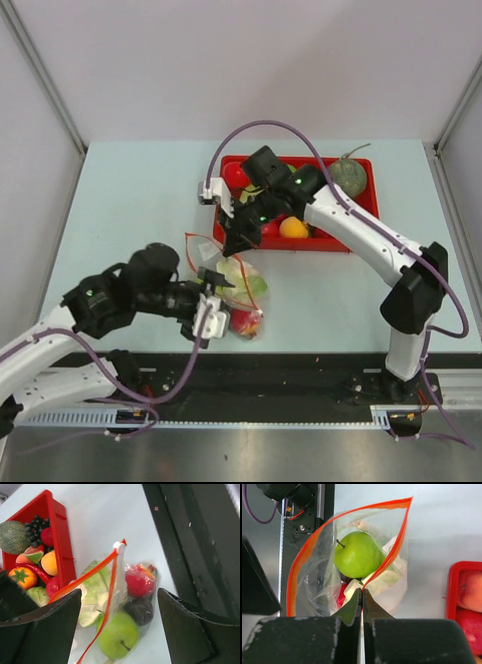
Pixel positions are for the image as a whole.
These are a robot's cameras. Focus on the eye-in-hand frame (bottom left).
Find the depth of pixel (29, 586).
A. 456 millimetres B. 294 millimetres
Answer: A
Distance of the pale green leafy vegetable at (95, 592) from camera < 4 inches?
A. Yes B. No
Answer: B
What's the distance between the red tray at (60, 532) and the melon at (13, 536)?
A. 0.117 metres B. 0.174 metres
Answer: B
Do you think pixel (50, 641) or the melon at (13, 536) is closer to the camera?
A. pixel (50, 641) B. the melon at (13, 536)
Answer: A
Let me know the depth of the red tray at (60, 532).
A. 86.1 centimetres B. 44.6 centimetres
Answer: B
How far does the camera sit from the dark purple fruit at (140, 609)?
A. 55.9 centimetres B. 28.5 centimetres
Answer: B
